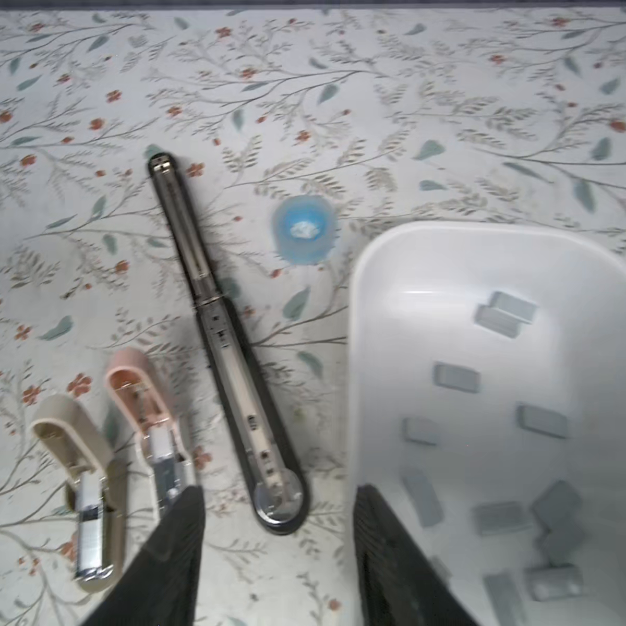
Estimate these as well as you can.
If the staples at pixel (456, 376) drifted to the left in the image and the stapler at pixel (226, 346) didn't move, would the two get closer horizontally?
Options: yes | no
yes
Moving rightward in the image from the staples at pixel (456, 376), is the gripper heading away from or toward the stapler at pixel (226, 346)?
Options: away from | toward
away from
After a horizontal flip (left swapped with right), which half of the image would the part of the tray at pixel (474, 230) be in, left or right?
Options: right | left
left
